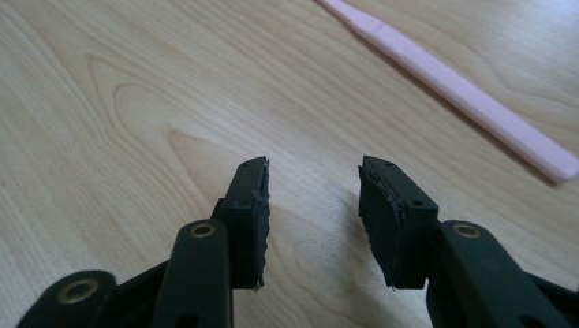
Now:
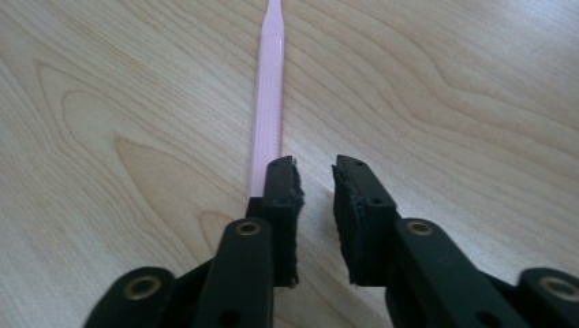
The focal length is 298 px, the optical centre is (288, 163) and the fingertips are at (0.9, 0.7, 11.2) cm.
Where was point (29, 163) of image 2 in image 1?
[80, 153]
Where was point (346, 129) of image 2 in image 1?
[406, 127]
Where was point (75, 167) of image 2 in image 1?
[128, 158]
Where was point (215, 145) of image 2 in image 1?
[273, 140]
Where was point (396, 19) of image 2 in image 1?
[448, 24]
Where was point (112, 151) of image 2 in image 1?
[166, 143]
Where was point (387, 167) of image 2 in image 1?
[452, 166]
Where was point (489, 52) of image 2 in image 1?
[546, 57]
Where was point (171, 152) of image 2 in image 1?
[227, 146]
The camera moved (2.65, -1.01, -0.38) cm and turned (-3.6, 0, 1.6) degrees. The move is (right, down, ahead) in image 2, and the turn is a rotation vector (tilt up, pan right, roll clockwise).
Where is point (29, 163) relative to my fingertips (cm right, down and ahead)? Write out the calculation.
Same point in image 1: (80, 153)
Lens distortion: small
Corrected for the turn = (80, 153) rotated by (3.6, 0, -1.6) degrees = (79, 140)
Shift in x = 79 - 29 = 50 px
Pixels from centre = 79 - 288 = -209 px
Depth = (focal length · move right - pixels from centre · move ahead) / shift = (298 · 2.65 - (-209) · (-0.38)) / 50 = (789.7 - 79.42) / 50 = 710.28 / 50 = 14.2 cm
Right of the camera ≈ -12.5 cm
Down from the camera ≈ 0.0 cm
From the fingertips = (right, down, depth) - fingertips = (-12.5, 0.0, 14.2) - (0.9, 0.7, 11.2) = (-13.4, -0.7, 3.0) cm
Between the fingers? no
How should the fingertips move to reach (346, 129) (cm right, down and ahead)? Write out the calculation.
Same point in image 1: (406, 127)
Lens distortion: small
Corrected for the turn = (406, 127) rotated by (3.6, 0, -1.6) degrees = (406, 105)
Shift in x = 406 - 346 = 60 px
Pixels from centre = 406 - 288 = 118 px
Depth = (focal length · move right - pixels from centre · move ahead) / shift = (298 · 2.65 - 118 · (-0.38)) / 60 = (789.7 - (-44.84)) / 60 = 834.54 / 60 = 13.9 cm
Right of the camera = (x - centre x) · depth / focal length = (346 - 288) · 13.9 / 298 = 2.7 cm
Down from the camera = (y - centre y) · depth / focal length = (129 - 163) · 13.9 / 298 = -1.6 cm
From the fingertips = (right, down, depth) - fingertips = (2.7, -1.6, 13.9) - (0.9, 0.7, 11.2) = (1.8, -2.3, 2.7) cm
Between the fingers? no
